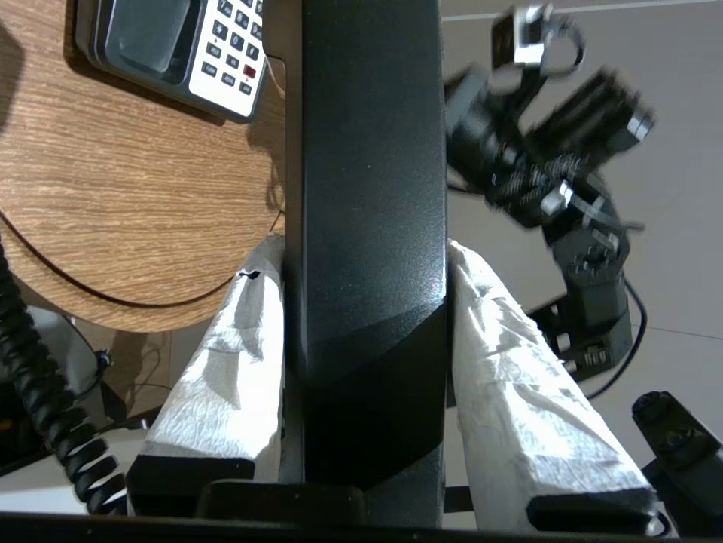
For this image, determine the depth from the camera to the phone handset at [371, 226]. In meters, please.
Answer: 0.091 meters
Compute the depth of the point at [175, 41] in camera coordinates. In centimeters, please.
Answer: 29.0 centimeters
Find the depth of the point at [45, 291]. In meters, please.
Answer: 0.268 meters
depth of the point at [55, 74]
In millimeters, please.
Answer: 262 millimeters
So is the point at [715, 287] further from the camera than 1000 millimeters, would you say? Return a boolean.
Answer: false
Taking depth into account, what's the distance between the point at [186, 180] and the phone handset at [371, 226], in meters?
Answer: 0.323 meters
